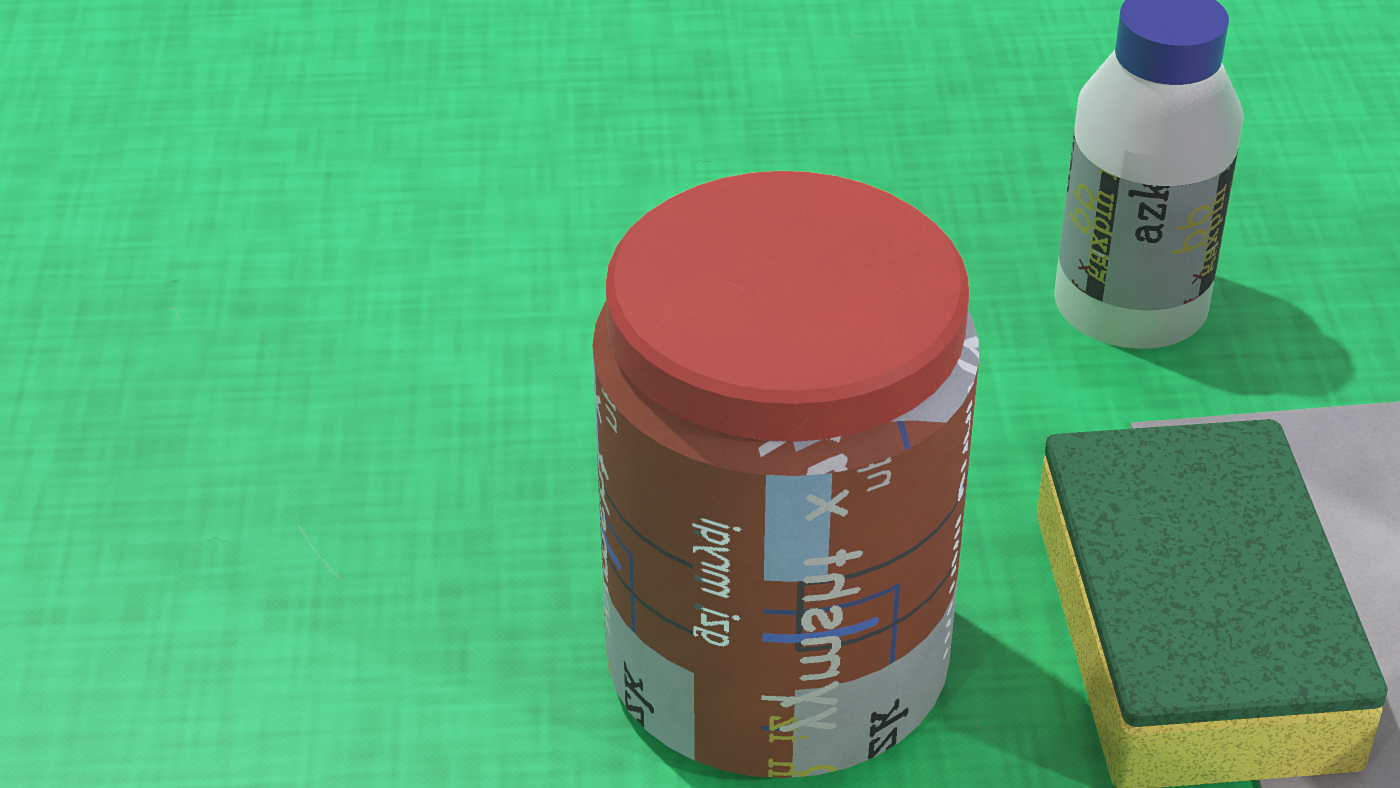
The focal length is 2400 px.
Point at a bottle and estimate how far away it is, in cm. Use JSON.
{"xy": [1150, 178], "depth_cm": 67.8}
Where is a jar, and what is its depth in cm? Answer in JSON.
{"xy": [782, 469], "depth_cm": 52.2}
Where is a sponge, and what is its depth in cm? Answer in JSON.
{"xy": [1206, 606], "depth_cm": 59.8}
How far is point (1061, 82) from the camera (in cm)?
82.3
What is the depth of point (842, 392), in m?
0.51
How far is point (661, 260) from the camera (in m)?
0.55
